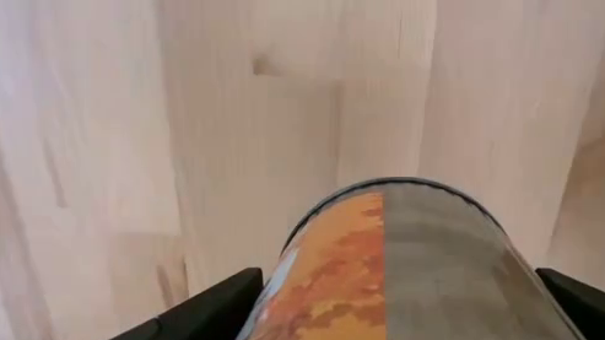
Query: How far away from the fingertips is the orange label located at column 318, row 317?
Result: approx. 49 mm
